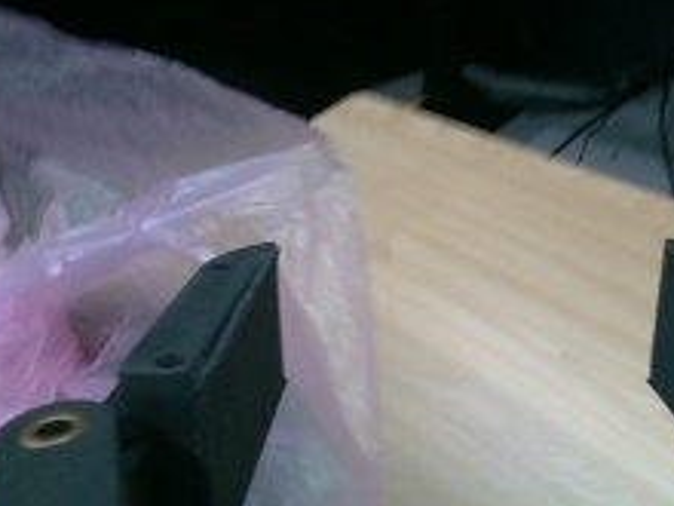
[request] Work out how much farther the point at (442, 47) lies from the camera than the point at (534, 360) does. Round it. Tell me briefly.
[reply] That's about 1.3 m.
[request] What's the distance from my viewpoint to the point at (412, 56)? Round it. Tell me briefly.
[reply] That's 1.9 m.
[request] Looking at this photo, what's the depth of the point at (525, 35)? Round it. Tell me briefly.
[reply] Estimated at 1.7 m.
